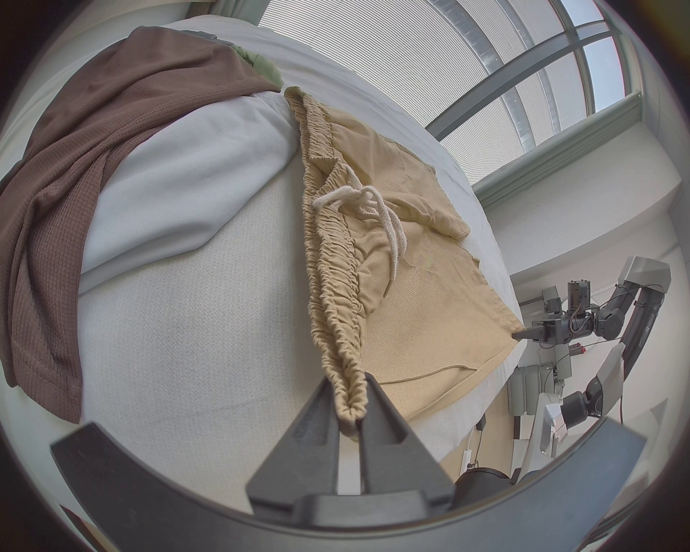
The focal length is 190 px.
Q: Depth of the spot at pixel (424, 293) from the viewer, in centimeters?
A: 22.5
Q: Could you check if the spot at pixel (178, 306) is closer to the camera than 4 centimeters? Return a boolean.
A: False
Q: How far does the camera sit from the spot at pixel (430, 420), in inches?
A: 6.8
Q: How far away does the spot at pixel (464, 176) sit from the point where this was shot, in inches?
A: 42.4
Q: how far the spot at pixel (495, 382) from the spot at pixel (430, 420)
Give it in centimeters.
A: 29.8
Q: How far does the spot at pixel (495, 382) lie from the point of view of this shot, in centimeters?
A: 32.0
